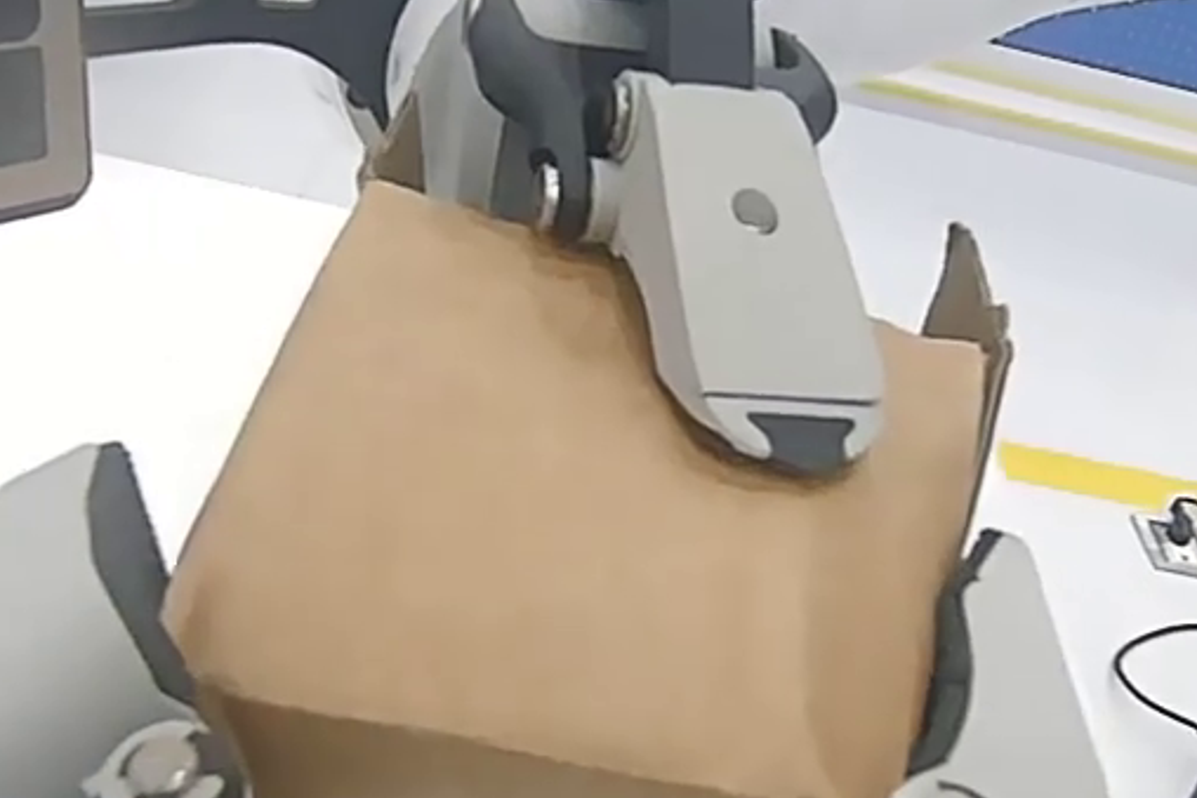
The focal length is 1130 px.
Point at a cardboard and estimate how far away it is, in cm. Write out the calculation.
Pixel: (571, 695)
Opposite edges: (205, 505), (924, 688)
Apparent size = sqrt((924 - 205)^2 + (688 - 505)^2) = 742 px
Physical size: about 6.9 cm
Distance = focal length * physical size / apparent size = 1130 * 6.9 / 742 = 10.5 cm
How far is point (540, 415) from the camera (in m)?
0.115
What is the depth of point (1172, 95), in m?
2.874
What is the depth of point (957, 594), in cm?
11.2
